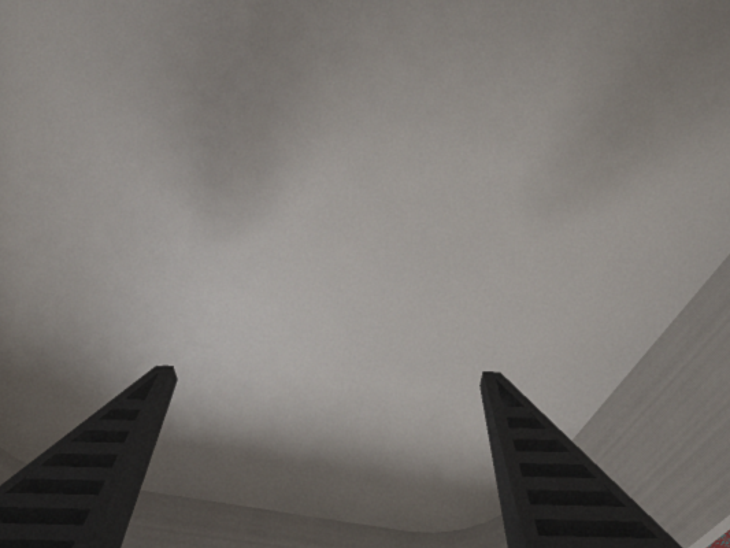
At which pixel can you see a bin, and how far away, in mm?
(362, 243), 147 mm

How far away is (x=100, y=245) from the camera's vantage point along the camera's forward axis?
0.473ft

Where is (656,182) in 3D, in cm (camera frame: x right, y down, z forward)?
(7.8, -2.4, 14.0)

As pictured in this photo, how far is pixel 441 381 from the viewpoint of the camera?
179 mm

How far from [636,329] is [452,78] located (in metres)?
0.103

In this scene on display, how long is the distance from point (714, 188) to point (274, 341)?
0.133m

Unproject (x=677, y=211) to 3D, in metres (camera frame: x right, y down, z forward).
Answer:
(0.086, -0.017, 0.145)

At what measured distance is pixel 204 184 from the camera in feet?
0.443

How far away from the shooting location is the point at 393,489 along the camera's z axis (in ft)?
0.699

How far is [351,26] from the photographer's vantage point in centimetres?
11.6

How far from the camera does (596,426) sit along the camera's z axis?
0.618ft

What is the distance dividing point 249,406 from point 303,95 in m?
0.109

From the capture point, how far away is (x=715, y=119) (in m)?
0.131

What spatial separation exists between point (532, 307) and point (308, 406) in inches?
3.27

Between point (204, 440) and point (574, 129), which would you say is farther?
point (204, 440)

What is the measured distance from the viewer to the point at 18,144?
127 mm

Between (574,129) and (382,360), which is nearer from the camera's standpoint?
(574,129)
